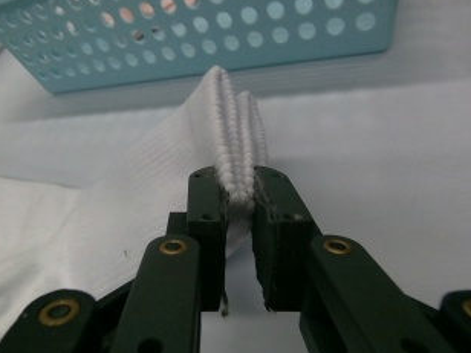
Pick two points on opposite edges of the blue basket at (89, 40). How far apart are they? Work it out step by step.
Real size ~ 26.2 cm
Opposite edges: (3, 43), (389, 43)
Size in the image = 389 - 3 = 386 px
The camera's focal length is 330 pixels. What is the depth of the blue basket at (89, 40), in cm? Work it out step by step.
Depth = focal length * real size / size in the image = 330 * 26.2 / 386 = 22.4 cm
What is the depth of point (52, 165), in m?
0.227
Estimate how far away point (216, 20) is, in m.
0.193
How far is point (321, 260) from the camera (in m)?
0.066
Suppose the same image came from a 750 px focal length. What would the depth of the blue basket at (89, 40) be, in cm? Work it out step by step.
Depth = focal length * real size / size in the image = 750 * 26.2 / 386 = 50.9 cm
